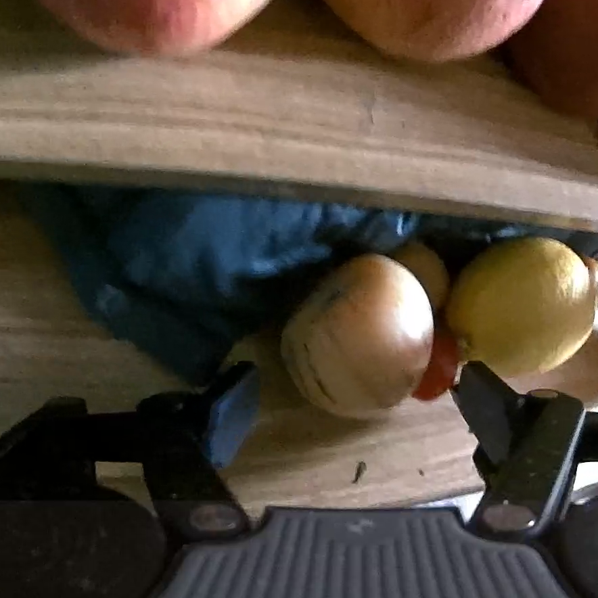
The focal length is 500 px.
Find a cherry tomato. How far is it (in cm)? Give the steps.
Location: (442, 371)
Opposite edges: (429, 400), (452, 334)
Apparent size = sqrt((452 - 429)^2 + (400 - 334)^2) = 70 px
Physical size ≈ 2.6 cm
Distance from the camera = focal length * physical size / apparent size = 500 * 2.6 / 70 = 18.6 cm
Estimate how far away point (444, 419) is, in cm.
18.4
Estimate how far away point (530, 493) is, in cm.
6.0
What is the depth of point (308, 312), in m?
0.144
